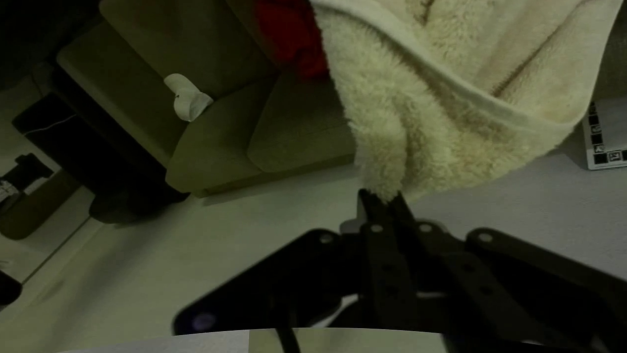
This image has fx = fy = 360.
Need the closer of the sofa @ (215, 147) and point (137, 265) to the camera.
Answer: The sofa @ (215, 147).
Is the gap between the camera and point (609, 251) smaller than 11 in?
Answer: No.
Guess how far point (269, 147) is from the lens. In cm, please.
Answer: Around 111 cm.
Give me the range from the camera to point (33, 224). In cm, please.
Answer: Around 231 cm.
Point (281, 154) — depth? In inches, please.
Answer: Around 44 in.
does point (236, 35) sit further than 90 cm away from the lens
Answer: Yes.
